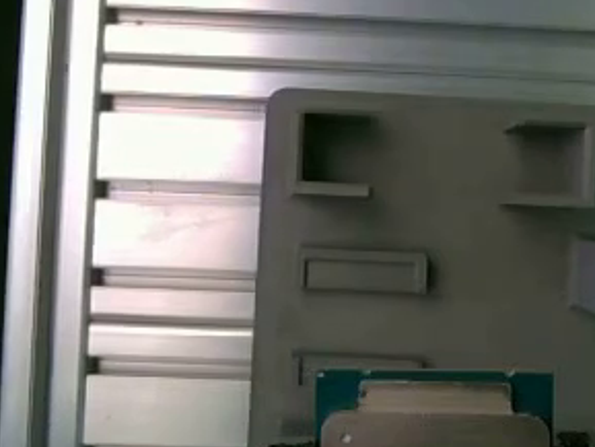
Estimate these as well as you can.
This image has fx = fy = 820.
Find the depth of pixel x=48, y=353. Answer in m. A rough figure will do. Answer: 0.39 m
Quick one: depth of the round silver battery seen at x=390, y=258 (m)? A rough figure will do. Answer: round silver battery not visible
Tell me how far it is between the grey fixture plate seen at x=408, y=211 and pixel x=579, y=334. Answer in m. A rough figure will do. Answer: 0.10 m
